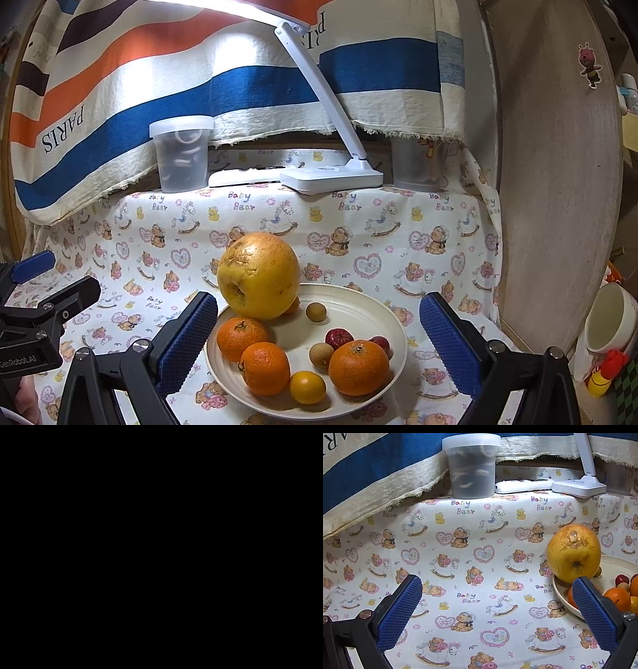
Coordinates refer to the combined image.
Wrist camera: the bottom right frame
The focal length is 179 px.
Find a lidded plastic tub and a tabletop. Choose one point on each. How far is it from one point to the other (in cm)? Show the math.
Lidded plastic tub: pixel (472, 465), depth ≈ 27.5 cm
Tabletop: pixel (467, 563), depth ≈ 30.2 cm
Difference in the image plane ≈ 16.2 cm
Depth difference = 30.2 - 27.5 = 2.7 cm
Distance = sqrt(difference in the image plane^2 + depth difference^2) = sqrt(16.2^2 + 2.7^2) = 16.4 cm
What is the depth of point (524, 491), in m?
0.345
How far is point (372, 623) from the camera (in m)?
0.057
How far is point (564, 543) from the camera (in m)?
0.235
